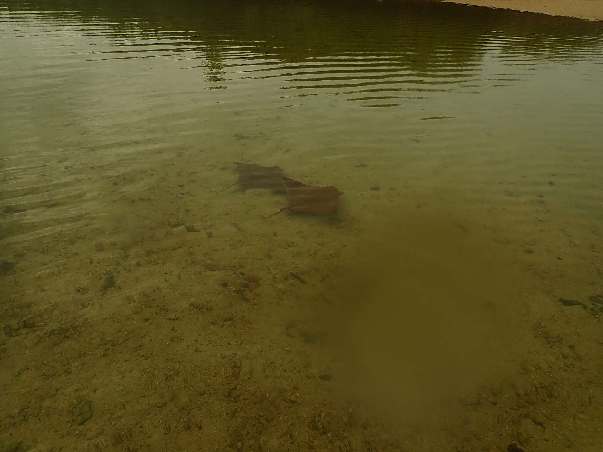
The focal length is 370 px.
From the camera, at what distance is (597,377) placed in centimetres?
279

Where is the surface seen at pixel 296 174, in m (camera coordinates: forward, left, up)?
(5.17, 0.07, 0.72)

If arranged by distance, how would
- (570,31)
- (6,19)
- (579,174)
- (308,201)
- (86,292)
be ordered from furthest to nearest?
(570,31) → (6,19) → (579,174) → (308,201) → (86,292)

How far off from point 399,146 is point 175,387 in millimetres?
4948

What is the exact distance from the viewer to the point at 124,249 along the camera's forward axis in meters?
3.80

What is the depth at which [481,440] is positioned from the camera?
2389 millimetres

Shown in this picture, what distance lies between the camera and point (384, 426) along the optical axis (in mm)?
2453

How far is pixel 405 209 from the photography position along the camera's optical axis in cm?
462

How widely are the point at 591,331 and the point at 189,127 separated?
6182 mm

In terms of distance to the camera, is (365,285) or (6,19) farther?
(6,19)

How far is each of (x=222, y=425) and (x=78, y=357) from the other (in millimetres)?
1260

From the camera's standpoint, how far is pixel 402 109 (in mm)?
7707

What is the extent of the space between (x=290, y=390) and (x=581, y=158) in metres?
6.01

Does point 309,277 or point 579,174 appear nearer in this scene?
point 309,277

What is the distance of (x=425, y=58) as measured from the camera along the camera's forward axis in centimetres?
1255

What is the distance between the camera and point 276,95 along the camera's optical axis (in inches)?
328

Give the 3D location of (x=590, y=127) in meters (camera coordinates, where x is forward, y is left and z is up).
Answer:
(7.02, -5.50, 1.87)

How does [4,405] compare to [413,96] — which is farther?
[413,96]

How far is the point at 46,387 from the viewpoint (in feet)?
8.38

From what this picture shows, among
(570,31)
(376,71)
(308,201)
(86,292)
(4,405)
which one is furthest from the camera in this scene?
(570,31)

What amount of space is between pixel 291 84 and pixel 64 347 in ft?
25.7

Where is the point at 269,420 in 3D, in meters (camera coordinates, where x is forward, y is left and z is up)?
(2.46, 0.21, -1.29)

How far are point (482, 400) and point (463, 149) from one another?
445 cm
